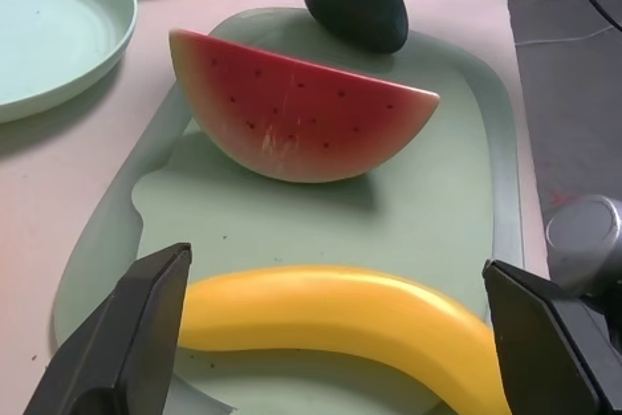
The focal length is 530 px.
need width of the watermelon wedge located at (x=296, y=121)
Measure in mm. Roughly is fine. Number only.

61

Can u tell how long the watermelon wedge located at (x=296, y=121) is
Measure in mm. Roughly is fine. Number only.

111

Tell me how far into the scene the banana located at (x=372, y=314) sits, measured from the camera. Measure in mm. Roughly is fine. Number only.

203

